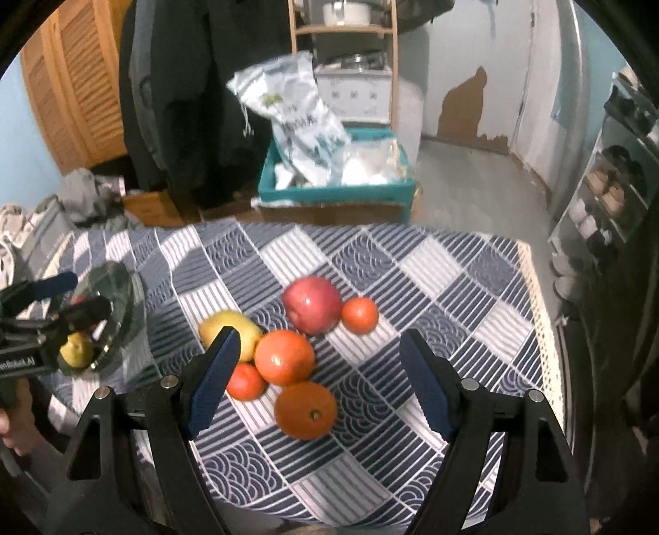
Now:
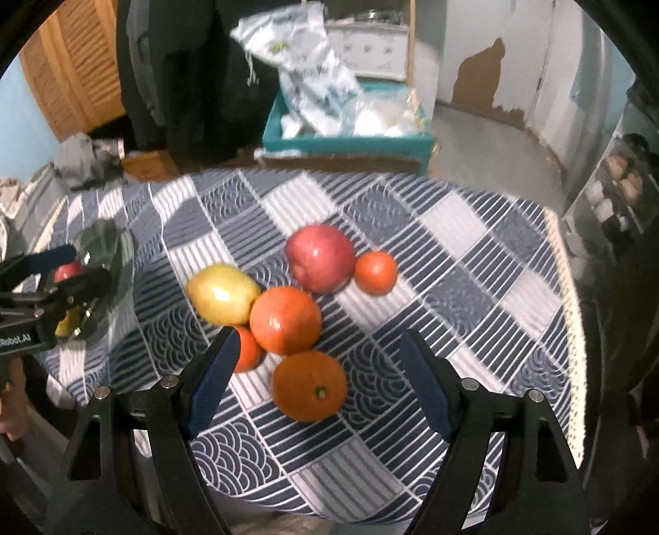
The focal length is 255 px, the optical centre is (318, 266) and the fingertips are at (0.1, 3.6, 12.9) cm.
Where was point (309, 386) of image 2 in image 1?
[305, 409]
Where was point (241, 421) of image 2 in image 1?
[249, 442]
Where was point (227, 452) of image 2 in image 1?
[237, 468]
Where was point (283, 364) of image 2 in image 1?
[283, 393]
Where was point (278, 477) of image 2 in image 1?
[282, 487]
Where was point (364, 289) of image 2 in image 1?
[350, 329]
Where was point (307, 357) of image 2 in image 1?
[303, 386]
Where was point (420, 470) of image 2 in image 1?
[404, 479]
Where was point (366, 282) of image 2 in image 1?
[352, 323]
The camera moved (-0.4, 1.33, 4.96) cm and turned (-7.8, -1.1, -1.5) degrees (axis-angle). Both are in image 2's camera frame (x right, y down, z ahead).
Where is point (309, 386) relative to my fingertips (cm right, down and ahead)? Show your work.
Match in image 1: (305, 409)
Lens distortion: too large to triangulate
Depth by eye ≈ 18.0 cm
Right of the camera ≈ -0.7 cm
Down from the camera ≈ 9.2 cm
From the fingertips = (right, down, depth) - fingertips = (-0.7, 9.2, 18.0) - (0.1, 3.6, 12.9) = (-0.8, 5.6, 5.1) cm
If I closed now, would that point be between the fingertips? no
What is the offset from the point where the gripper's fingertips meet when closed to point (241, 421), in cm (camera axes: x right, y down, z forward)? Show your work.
Match in image 1: (249, 442)
Lens distortion: too large to triangulate
Depth by eye ≈ 20.3 cm
Right of the camera ≈ -7.4 cm
Down from the camera ≈ 14.9 cm
From the fingertips = (right, down, depth) - fingertips = (-7.4, 14.9, 20.3) - (0.1, 3.6, 12.9) = (-7.5, 11.3, 7.4) cm
If I closed now, would that point be between the fingertips? no
